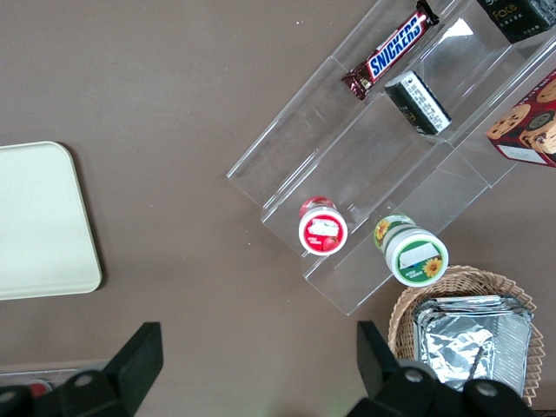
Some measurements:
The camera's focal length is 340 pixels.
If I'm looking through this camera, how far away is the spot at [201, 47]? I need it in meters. 0.494m
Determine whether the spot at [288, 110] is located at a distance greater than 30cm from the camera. yes
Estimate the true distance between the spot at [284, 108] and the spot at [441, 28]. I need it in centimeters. 24.2cm
